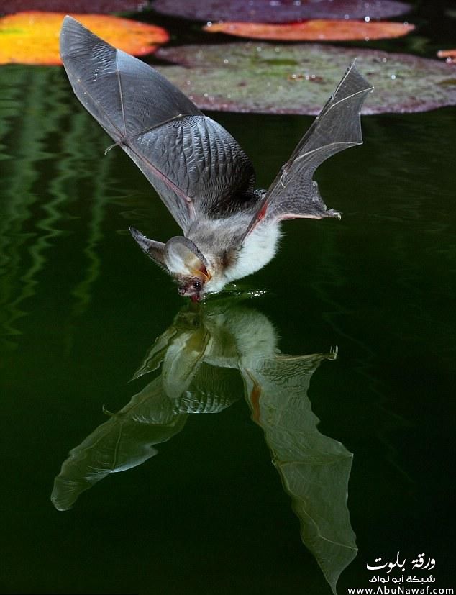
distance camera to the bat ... 63.4 centimeters
